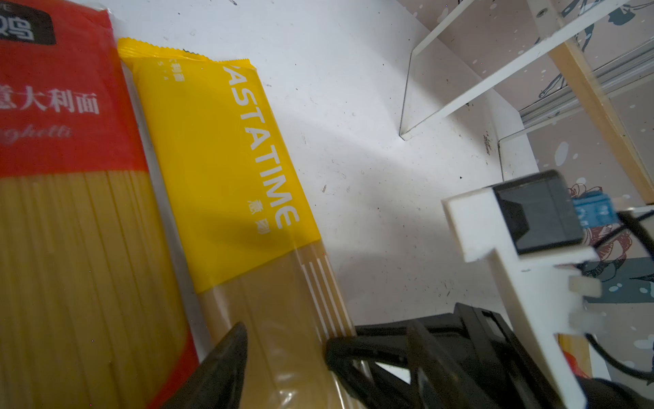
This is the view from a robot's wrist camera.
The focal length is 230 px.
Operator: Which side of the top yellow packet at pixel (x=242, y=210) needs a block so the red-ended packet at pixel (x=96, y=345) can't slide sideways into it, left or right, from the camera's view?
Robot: Left.
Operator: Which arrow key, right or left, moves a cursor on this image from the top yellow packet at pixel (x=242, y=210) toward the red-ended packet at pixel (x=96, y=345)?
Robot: Left.
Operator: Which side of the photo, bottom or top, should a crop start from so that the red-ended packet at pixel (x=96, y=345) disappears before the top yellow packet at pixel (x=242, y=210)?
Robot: Bottom.
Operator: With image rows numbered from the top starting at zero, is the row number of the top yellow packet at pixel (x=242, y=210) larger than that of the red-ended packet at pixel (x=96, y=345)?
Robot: No.
